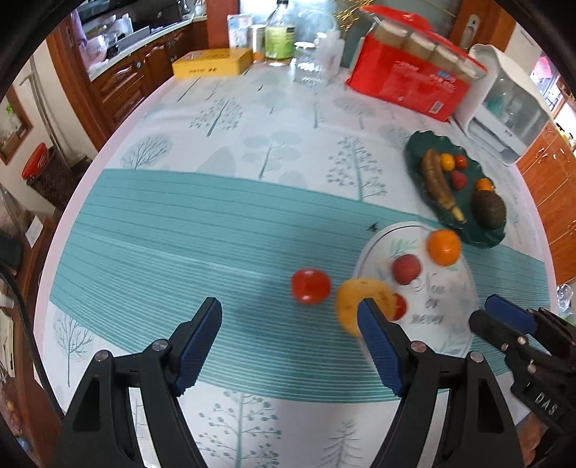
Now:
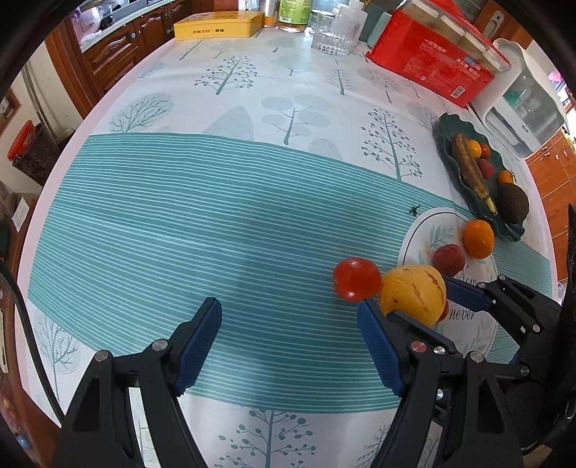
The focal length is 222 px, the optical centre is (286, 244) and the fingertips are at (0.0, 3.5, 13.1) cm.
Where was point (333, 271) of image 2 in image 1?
[291, 279]
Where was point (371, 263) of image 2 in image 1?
[325, 273]
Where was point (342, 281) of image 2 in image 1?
[299, 287]
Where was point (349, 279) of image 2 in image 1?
[305, 286]
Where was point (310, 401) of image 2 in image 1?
[275, 387]
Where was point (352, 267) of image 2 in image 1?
[307, 276]
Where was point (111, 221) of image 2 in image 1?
[123, 240]
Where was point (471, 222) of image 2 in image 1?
[436, 232]
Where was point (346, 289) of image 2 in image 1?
[302, 294]
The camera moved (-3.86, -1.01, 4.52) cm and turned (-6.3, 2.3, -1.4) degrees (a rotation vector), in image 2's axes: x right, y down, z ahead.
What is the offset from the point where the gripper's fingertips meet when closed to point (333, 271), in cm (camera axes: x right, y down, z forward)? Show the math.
Same point in image 1: (291, 279)
Lens distortion: small
Corrected for the turn = (291, 279) rotated by (6.3, -2.3, 1.4) degrees = (282, 254)
Shift in x = 282 - 333 = -51 px
Pixels from centre = 282 - 286 = -4 px
Depth = (focal length * move right - pixels from centre * move ahead) / shift = (222 * (-3.86) - (-4) * 4.52) / (-51) = (-856.92 - (-18.08)) / (-51) = -838.84 / (-51) = 16.4 cm
Right of the camera = (x - centre x) * depth / focal length = (333 - 286) * 16.4 / 222 = 3.5 cm
Down from the camera = (y - centre y) * depth / focal length = (271 - 244) * 16.4 / 222 = 2.0 cm
Offset = (right, down, depth) - fingertips = (3.5, 2.0, 16.4) - (0.0, 3.5, 13.1) = (3.5, -1.5, 3.3) cm
Between the fingers? no
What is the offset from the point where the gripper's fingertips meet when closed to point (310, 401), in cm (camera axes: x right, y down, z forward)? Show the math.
Same point in image 1: (275, 387)
Lens distortion: too large to triangulate
Depth: about 13.7 cm
Right of the camera: about 1.8 cm
Down from the camera: about 12.0 cm
Offset = (right, down, depth) - fingertips = (1.8, 12.0, 13.7) - (0.0, 3.5, 13.1) = (1.8, 8.5, 0.6) cm
Between the fingers? no
